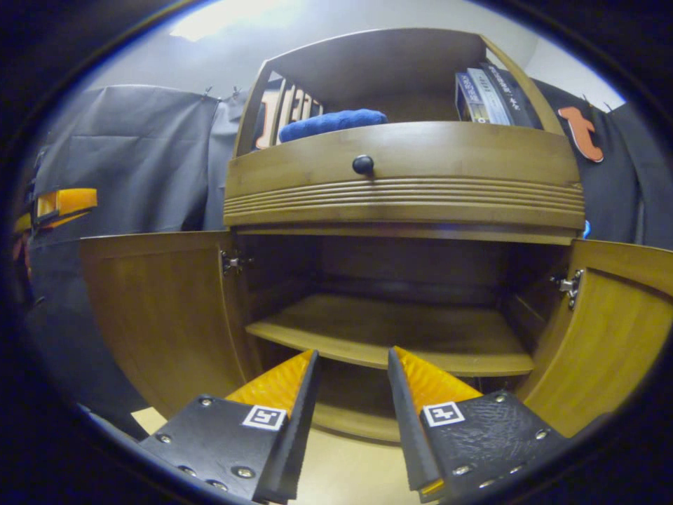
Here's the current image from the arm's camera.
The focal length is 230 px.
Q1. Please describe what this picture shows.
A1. The picture shows a wooden cabinet with its two lower doors open, a closed drawer, and an upper shelf holding books and a blue cloth item, viewed from behind a two-fingered gripper in front of dark fabric hangings.

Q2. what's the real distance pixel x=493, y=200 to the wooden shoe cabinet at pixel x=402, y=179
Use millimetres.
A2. 102 millimetres

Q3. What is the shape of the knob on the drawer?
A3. The knob on the drawer is round.

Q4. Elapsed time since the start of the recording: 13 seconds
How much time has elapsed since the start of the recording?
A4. The elapsed time is 13 seconds.

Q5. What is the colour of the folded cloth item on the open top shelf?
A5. The folded cloth item is blue.

